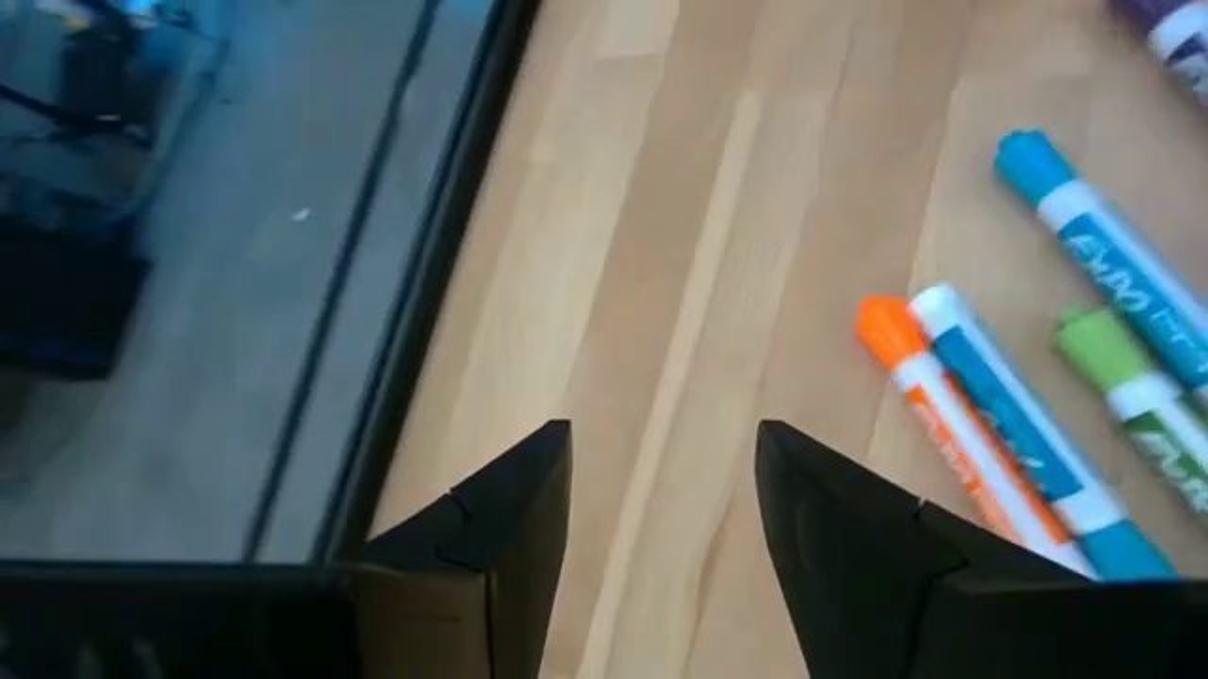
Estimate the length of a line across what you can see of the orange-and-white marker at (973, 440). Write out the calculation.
Physical size ≈ 1.7 cm
Edge pixels: (948, 459), (989, 430)
Apparent size = √((989 - 948)² + (459 - 430)²) = 50 px
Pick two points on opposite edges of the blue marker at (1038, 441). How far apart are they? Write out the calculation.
Physical size ≈ 1.6 cm
Edge pixels: (1018, 458), (1058, 426)
Apparent size = √((1058 - 1018)² + (458 - 426)²) = 51 px
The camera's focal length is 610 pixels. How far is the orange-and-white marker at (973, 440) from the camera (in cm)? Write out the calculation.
Depth = focal length × physical size / apparent size = 610 × 1.7 / 50 = 20.7 cm
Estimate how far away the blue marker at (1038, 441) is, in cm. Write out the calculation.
Depth = focal length × physical size / apparent size = 610 × 1.6 / 51 = 19.1 cm
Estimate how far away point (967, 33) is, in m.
0.258
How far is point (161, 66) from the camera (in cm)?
268.8
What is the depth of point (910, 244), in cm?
24.7
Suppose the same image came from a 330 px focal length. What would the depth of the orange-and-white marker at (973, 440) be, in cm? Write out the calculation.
Depth = focal length × physical size / apparent size = 330 × 1.7 / 50 = 11.2 cm
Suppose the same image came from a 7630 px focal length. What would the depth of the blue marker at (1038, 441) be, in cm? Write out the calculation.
Depth = focal length × physical size / apparent size = 7630 × 1.6 / 51 = 239.4 cm
